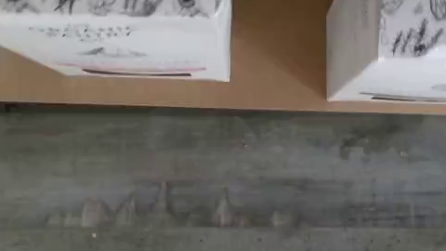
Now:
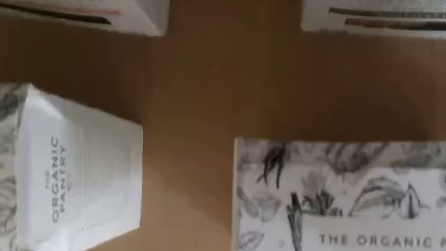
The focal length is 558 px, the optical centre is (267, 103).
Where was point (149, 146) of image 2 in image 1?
[236, 12]
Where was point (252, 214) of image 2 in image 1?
out of view
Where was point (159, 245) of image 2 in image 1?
[247, 96]
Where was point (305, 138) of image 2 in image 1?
hidden
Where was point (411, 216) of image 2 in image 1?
out of view
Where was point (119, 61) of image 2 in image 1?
out of view
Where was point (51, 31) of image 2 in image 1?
out of view
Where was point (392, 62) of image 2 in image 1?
out of view
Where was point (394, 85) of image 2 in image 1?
out of view
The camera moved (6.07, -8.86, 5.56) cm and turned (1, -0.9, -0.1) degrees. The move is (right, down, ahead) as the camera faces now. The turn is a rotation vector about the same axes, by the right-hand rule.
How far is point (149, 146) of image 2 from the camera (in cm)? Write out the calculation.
In image 1: (236, 12)
Lens distortion: small
Without the rotation = (236, 12) rotated by (-1, 0.9, 0.1) degrees = (245, 22)
Disparity in y = 22 - 146 = -124 px
Pixels from centre = 22 - 103 = -81 px
Depth = (focal length × move down - pixels from centre × move ahead) / disparity = (558 × (-8.86) - (-81) × 5.56) / (-124) = (-4943.88 - (-450.36)) / (-124) = -4493.52 / (-124) = 36.2 cm
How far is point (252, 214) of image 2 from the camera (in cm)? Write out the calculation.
In image 1: out of view, so can't triangulate
Estimated depth ≈ 17.8 cm
